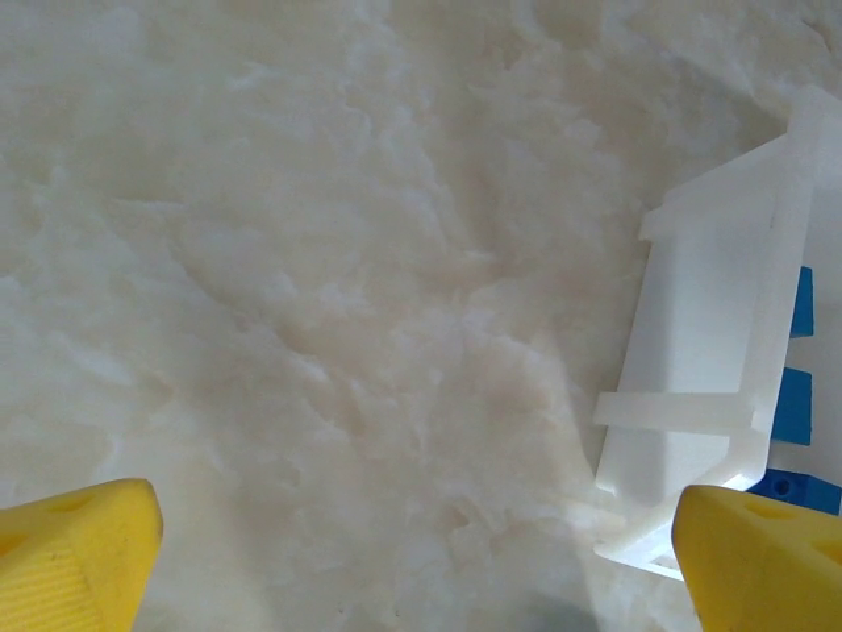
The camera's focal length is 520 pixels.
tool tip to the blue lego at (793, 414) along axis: 11.1 centimetres
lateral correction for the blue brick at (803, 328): right
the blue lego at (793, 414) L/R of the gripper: right
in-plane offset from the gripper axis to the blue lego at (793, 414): right 16.2 centimetres; down 6.0 centimetres
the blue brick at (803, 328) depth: 22.7 centimetres
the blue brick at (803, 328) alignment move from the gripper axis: right 17.1 centimetres; down 3.1 centimetres
